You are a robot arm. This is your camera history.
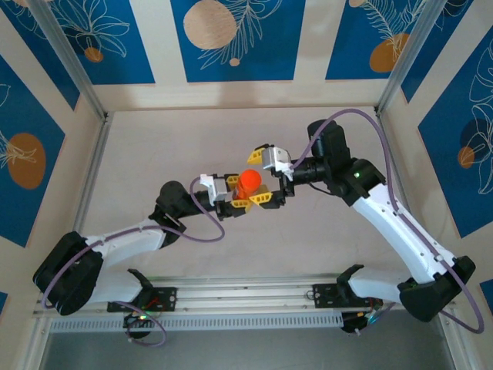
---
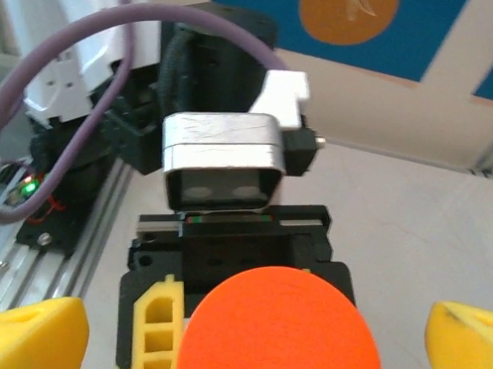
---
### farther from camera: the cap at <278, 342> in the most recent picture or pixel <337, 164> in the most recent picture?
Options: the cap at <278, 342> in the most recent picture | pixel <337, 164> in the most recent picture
pixel <337, 164> in the most recent picture

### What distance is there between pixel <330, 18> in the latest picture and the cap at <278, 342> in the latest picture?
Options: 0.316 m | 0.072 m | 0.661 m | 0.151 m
0.661 m

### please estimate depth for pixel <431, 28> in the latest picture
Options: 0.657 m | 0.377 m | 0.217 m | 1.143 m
0.657 m

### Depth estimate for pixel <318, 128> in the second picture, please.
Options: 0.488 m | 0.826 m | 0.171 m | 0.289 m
0.826 m

